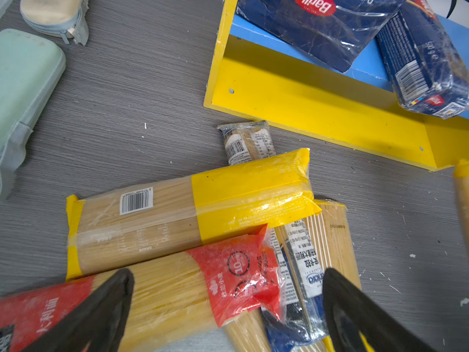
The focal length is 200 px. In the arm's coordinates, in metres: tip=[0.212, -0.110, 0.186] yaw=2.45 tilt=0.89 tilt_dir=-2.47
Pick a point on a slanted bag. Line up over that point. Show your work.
Slanted bag: at (54, 17)
Spot straight below the gripper: (195, 269)
Gap right in the image ≈ -0.215 m
Gap up in the image ≈ 0.307 m
Image right, in the arm's axes = (cos(yaw), sin(yaw)) = (cos(2.45), sin(2.45)) = (-0.770, 0.638)
Image up, in the arm's axes = (-sin(yaw), cos(yaw)) = (-0.638, -0.770)
Move = gap right × image right + gap up × image up = -0.215 × (-0.770, 0.638) + 0.307 × (-0.638, -0.770) = (-0.030, -0.374) m
Goal = tip + move = (0.212, -0.110) + (-0.030, -0.374) = (0.182, -0.484) m
Length of the move = √((-0.030)² + (-0.374)²) = 0.375 m
Lined up before moving (within 0.02 m)? 0.375 ≥ 0.02, so no
